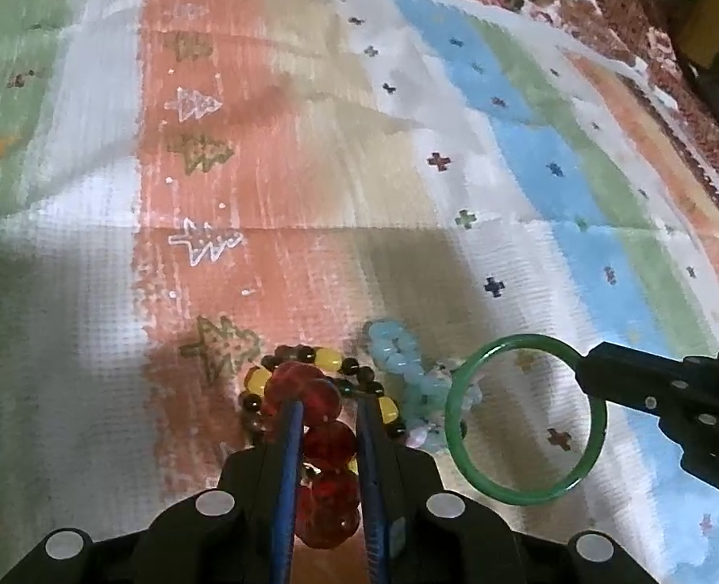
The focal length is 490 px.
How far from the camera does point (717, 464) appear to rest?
0.375 feet

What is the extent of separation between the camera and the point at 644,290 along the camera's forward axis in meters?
0.417

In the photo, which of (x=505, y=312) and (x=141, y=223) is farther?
(x=505, y=312)

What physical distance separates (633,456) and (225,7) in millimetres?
533

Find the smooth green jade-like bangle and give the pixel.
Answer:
(521, 416)

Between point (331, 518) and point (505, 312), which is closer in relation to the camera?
point (331, 518)

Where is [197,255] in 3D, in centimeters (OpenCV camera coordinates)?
(-9.2, -2.1, 26.6)

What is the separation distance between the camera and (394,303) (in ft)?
0.985

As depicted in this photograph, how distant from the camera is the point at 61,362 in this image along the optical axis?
0.206 m

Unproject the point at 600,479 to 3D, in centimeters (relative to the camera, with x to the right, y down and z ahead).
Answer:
(16.2, 12.3, 28.0)

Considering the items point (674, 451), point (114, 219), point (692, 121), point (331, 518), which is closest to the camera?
point (331, 518)

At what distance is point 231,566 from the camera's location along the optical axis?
65mm

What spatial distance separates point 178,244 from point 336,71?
0.833 feet

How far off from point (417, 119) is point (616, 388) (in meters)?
0.315

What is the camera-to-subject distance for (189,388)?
0.746 ft

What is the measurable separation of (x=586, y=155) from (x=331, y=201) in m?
0.350

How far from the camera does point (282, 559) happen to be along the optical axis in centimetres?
6.9

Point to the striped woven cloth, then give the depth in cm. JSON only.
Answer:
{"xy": [19, 184], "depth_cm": 23.9}

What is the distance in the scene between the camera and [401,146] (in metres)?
0.383
